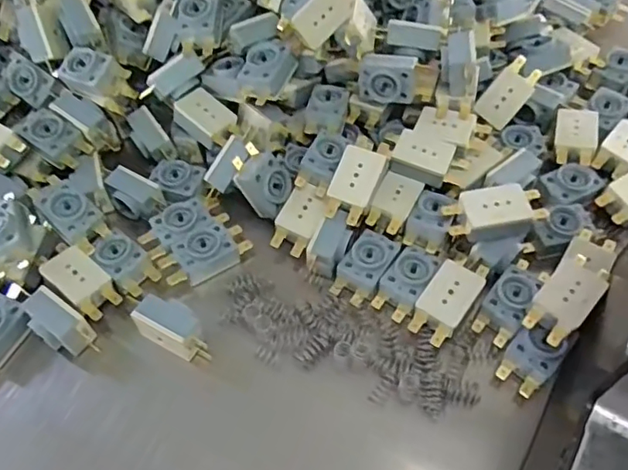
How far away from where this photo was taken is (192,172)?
1.277ft

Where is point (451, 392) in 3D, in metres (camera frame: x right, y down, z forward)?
(0.077, 0.088, 0.310)

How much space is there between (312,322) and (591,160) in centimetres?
22.2

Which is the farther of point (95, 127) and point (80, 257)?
point (95, 127)

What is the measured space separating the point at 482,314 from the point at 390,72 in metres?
0.168

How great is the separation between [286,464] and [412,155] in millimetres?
205

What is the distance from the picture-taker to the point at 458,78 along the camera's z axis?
0.361m

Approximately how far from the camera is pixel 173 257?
0.353 metres

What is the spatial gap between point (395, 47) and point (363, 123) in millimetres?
57

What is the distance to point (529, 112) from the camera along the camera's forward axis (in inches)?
16.36

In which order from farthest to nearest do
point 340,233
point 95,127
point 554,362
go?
1. point 95,127
2. point 340,233
3. point 554,362

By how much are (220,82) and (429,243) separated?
0.609 ft

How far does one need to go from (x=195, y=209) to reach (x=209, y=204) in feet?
0.045

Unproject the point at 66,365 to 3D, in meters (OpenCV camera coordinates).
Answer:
(-0.145, 0.077, 0.326)

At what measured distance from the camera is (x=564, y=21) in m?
0.457

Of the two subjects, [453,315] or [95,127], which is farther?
[95,127]

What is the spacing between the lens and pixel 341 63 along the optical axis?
390mm

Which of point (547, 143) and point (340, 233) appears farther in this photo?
point (547, 143)

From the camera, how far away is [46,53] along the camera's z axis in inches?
15.49

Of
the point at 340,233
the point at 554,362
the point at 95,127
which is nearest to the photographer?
the point at 554,362

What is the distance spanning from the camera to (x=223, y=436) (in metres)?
0.302

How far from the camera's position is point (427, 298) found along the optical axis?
1.069 feet

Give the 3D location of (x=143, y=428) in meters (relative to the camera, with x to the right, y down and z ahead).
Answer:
(-0.094, 0.107, 0.306)
